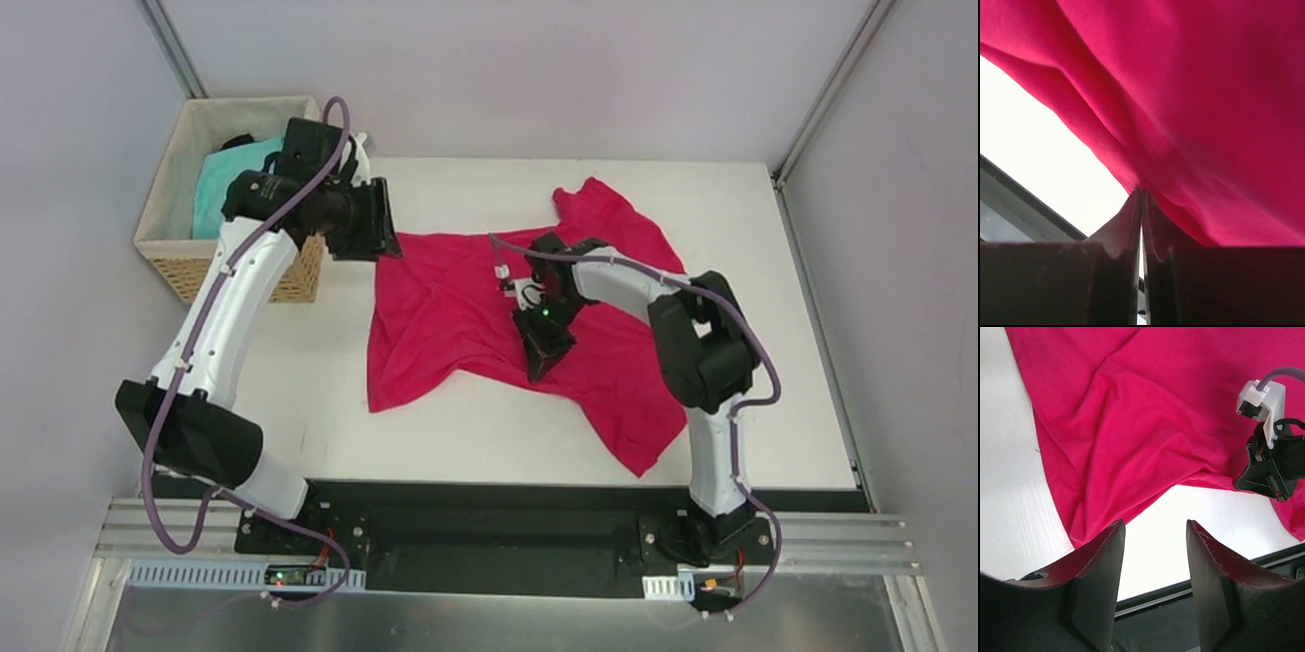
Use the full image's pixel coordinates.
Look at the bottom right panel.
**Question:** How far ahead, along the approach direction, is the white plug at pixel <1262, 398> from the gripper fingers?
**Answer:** 7.3 in

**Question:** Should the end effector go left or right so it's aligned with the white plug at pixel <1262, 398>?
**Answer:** right

